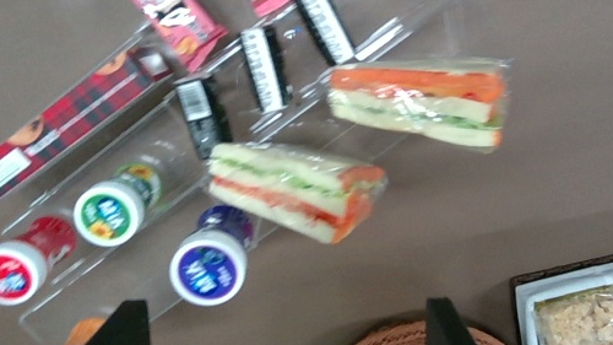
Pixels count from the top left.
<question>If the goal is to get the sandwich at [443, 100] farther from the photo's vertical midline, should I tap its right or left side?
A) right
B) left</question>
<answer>B)</answer>
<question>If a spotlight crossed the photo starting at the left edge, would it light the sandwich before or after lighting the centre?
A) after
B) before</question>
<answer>A)</answer>
